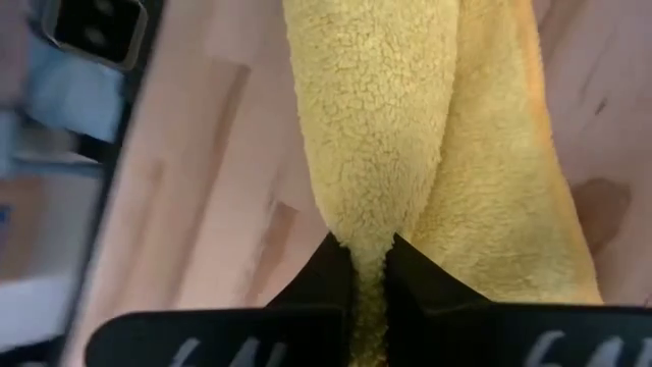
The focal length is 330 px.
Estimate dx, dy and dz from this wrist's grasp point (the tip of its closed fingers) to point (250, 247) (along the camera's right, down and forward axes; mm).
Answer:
(-48, 11, 49)

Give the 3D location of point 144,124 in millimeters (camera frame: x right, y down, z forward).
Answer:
(-119, -38, 211)

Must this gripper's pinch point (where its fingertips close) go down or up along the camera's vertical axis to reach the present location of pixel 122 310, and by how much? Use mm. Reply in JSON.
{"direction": "down", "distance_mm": 60}

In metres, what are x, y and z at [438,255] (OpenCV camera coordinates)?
(0.036, 0.023, 0.109)

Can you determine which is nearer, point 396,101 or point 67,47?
point 396,101

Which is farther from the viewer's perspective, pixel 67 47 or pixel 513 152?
pixel 67 47

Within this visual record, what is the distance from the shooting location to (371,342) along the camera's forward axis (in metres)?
0.084

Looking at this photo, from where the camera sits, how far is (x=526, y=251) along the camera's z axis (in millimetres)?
103

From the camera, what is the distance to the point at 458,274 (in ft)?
0.352

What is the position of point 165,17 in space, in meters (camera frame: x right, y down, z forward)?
(-0.104, -0.106, 0.209)

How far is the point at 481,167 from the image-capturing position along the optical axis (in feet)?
0.359

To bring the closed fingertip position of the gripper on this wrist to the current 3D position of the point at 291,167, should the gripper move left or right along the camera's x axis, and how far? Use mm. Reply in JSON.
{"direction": "left", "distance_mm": 27}

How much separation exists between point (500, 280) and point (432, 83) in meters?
0.067

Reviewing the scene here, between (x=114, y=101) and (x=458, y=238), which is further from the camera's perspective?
(x=114, y=101)

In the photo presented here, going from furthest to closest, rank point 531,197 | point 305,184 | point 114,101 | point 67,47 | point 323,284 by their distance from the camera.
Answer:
point 114,101 > point 67,47 > point 305,184 > point 531,197 > point 323,284

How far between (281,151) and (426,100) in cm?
7.2

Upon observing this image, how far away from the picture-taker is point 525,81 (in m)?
0.107

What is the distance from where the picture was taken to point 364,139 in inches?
4.01

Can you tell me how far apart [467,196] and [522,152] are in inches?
0.87

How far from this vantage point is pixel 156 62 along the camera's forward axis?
210 millimetres

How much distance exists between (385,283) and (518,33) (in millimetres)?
94

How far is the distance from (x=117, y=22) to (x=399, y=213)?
0.679ft

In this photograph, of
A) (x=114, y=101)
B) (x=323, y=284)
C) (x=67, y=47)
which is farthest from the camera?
(x=114, y=101)

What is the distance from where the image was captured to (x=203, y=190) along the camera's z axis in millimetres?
177

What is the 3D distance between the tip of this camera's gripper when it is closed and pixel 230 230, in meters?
0.082

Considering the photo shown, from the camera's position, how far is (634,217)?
9.2cm

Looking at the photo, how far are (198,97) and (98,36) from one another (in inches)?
2.87
